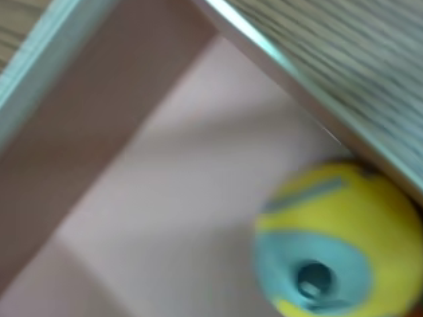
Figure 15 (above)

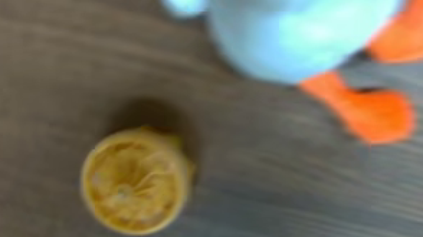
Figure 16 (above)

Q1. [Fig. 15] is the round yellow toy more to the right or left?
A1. right

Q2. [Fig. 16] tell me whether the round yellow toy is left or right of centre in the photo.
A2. left

